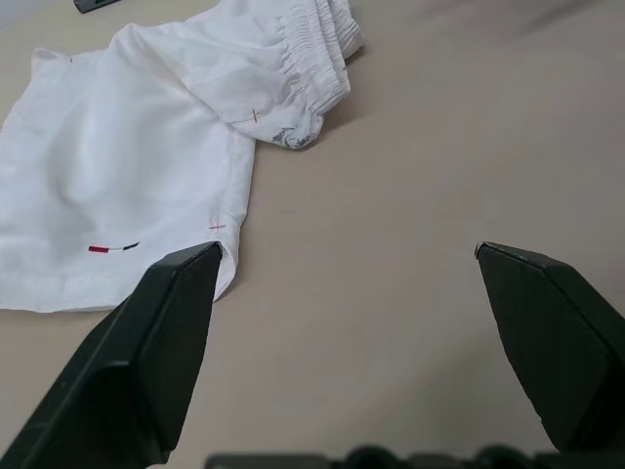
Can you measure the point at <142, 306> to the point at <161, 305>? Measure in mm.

3 millimetres or so.

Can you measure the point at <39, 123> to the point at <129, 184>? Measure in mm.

95 millimetres or so.

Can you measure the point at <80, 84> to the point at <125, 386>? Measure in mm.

313 millimetres or so.

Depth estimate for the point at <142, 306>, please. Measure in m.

The depth is 0.066 metres.

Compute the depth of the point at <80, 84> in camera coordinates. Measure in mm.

It's roughly 295 millimetres from the lens.

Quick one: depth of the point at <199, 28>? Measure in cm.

It's roughly 29.1 centimetres from the lens.

